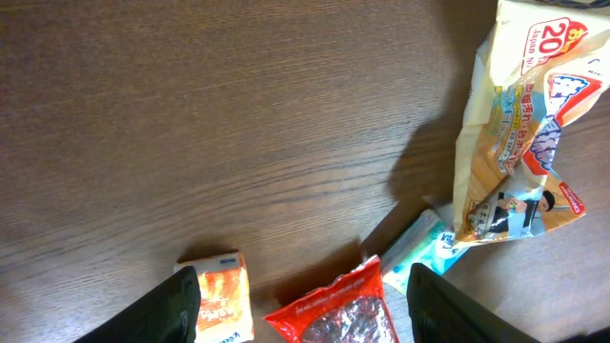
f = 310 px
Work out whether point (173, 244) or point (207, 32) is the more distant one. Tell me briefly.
Point (173, 244), it's more distant.
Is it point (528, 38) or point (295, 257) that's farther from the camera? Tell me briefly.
Farther: point (295, 257)
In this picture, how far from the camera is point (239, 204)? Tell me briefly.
It's about 9.6 inches away.
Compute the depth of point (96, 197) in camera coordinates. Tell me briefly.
8.5 inches from the camera.
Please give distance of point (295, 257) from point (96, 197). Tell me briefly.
I'd say 6.3 inches.
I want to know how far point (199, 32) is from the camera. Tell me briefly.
7.8 inches, roughly.
